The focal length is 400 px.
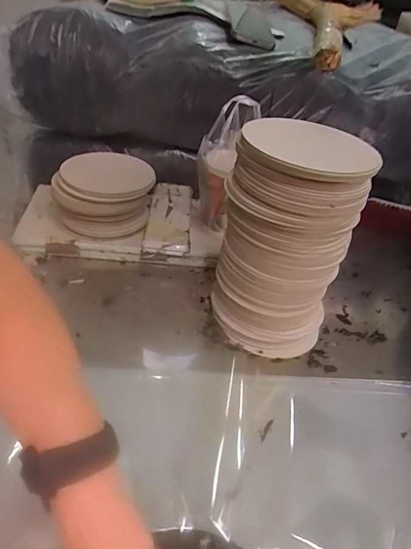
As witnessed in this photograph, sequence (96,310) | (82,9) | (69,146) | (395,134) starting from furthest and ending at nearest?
(69,146), (395,134), (82,9), (96,310)

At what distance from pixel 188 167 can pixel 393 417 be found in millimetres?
573

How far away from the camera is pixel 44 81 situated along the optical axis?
25.27 inches

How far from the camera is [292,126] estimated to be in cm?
46.7

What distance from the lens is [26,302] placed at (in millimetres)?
257

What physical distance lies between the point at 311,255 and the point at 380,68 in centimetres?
38.9

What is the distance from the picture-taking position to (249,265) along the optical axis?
465mm

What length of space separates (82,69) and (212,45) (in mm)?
210

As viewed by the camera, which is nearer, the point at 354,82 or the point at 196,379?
the point at 196,379

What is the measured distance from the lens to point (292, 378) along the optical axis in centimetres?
48.2

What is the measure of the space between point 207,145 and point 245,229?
0.225m

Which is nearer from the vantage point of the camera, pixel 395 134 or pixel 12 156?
pixel 395 134

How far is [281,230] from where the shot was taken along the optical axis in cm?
40.8

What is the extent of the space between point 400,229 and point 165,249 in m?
0.508

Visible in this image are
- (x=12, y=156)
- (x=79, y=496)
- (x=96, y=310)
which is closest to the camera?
(x=79, y=496)

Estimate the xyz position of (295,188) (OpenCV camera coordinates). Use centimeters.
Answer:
(8.8, -8.4, 38.5)

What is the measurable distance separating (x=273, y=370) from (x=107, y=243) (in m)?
0.319

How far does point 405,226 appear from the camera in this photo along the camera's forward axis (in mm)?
807

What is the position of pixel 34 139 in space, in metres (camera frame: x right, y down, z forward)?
(-0.331, -0.263, 0.767)

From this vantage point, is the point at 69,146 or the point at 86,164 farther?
the point at 69,146

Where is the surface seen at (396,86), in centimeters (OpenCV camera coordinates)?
(29.4, -29.0, 60.8)

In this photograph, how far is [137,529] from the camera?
0.266 meters

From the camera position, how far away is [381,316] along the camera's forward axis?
0.601m
